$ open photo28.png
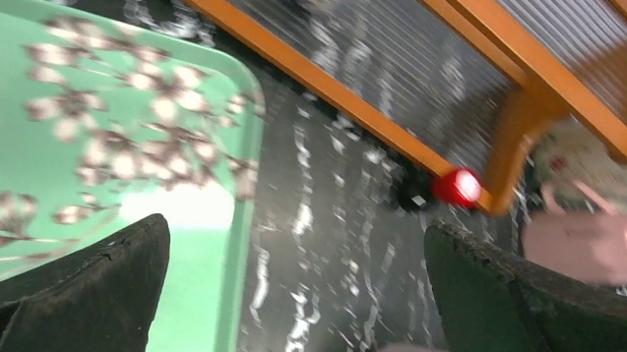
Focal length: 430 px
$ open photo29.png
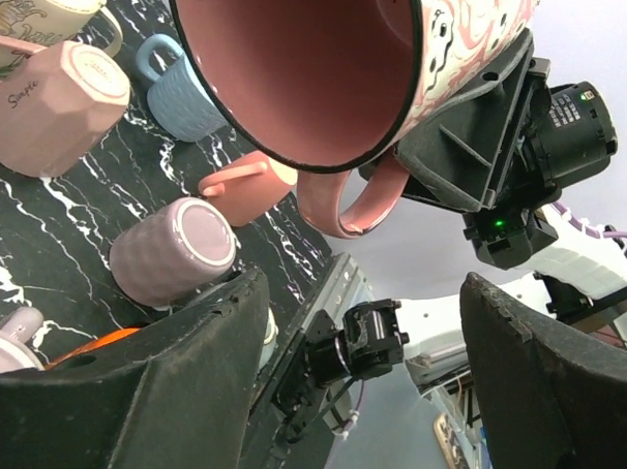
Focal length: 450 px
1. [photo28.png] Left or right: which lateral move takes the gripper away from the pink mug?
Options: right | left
left
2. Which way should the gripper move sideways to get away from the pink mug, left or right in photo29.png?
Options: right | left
right
